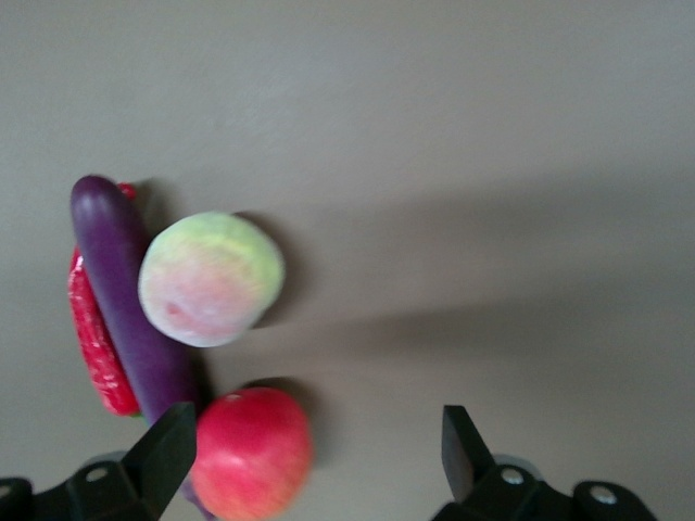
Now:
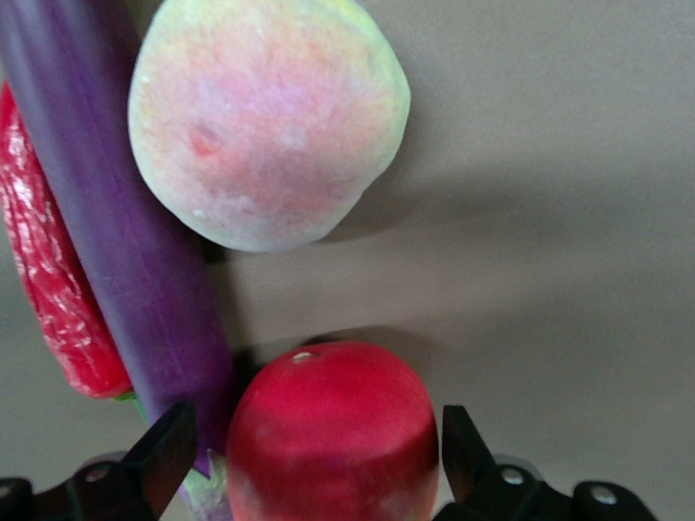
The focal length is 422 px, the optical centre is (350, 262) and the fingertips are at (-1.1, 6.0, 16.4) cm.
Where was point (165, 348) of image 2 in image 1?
[159, 390]
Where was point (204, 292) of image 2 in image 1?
[181, 360]
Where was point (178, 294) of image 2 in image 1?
[166, 362]
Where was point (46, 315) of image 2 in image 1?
[93, 369]
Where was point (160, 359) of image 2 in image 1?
[155, 396]
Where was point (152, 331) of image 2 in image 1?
[152, 381]
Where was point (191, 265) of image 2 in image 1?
[174, 347]
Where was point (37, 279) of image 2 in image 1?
[89, 350]
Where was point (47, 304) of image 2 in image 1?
[94, 363]
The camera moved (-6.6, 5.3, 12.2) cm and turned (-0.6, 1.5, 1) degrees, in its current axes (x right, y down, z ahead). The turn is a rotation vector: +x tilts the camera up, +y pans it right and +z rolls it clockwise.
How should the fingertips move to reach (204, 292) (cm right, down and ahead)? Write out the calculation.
Match in image 1: (181, 360)
Lens distortion: small
Without the rotation = (181, 360) rotated by (0.6, -1.5, -1) degrees = (170, 359)
Shift in y = 359 - 292 = 67 px
Pixels from centre = 359 - 262 = 97 px
Depth = (focal length * move down - pixels from centre * move ahead) / shift = (422 * 5.3 - 97 * 12.2) / 67 = (2236.6 - 1183.4) / 67 = 1053.2 / 67 = 15.7 cm
Right of the camera = (x - centre x) * depth / focal length = (204 - 350) * 15.7 / 422 = -5.4 cm
Down from the camera = (y - centre y) * depth / focal length = (292 - 262) * 15.7 / 422 = 1.1 cm
From the fingertips = (right, down, depth) - fingertips = (-5.4, 1.1, 15.7) - (-1.1, 6.0, 16.4) = (-4.3, -4.9, -0.7) cm
Between the fingers? no
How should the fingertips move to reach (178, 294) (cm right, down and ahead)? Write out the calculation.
Match in image 1: (166, 362)
Lens distortion: small
Without the rotation = (166, 362) rotated by (0.6, -1.5, -1) degrees = (155, 362)
Shift in y = 362 - 294 = 68 px
Pixels from centre = 362 - 262 = 100 px
Depth = (focal length * move down - pixels from centre * move ahead) / shift = (422 * 5.3 - 100 * 12.2) / 68 = (2236.6 - 1220) / 68 = 1016.6 / 68 = 15.0 cm
Right of the camera = (x - centre x) * depth / focal length = (178 - 350) * 15.0 / 422 = -6.1 cm
Down from the camera = (y - centre y) * depth / focal length = (294 - 262) * 15.0 / 422 = 1.1 cm
From the fingertips = (right, down, depth) - fingertips = (-6.1, 1.1, 15.0) - (-1.1, 6.0, 16.4) = (-5.0, -4.9, -1.4) cm
Between the fingers? no
